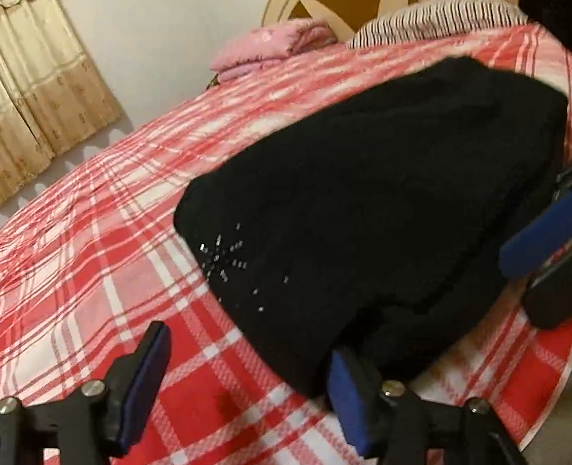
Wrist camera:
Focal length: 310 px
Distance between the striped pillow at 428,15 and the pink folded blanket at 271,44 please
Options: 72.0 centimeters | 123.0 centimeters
72.0 centimeters
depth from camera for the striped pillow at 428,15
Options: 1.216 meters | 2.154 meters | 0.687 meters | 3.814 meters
0.687 meters
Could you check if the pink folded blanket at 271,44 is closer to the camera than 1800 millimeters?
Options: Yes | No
Yes
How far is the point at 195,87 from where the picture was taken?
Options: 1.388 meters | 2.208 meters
2.208 meters
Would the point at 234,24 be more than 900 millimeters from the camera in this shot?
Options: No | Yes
Yes
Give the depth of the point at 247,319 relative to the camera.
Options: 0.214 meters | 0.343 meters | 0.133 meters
0.133 meters
